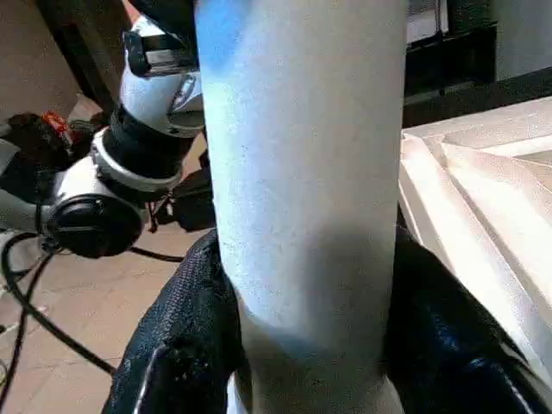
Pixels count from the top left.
Looking at this photo, what's the depth of the leg at pixel (303, 172)? Tell me briefly.
Answer: Roughly 6 centimeters from the viewpoint.
Next, the distance between the leg at pixel (303, 172) and the spot at pixel (316, 261). Answer in a sentence.
Answer: They're about 2 centimeters apart.
How far does the camera sit from the spot at pixel (505, 249)? Tell me briefly.
Answer: Maybe 33 centimeters.
please estimate depth for the spot at pixel (316, 261)
Tell me briefly.
Answer: Depth: 7 centimeters.
depth from camera for the spot at pixel (304, 393)
Tell me briefly.
Answer: Close to 8 centimeters.
how far between the spot at pixel (304, 393) and the spot at pixel (359, 313)
Answer in a sentence.
Answer: It's about 2 centimeters.
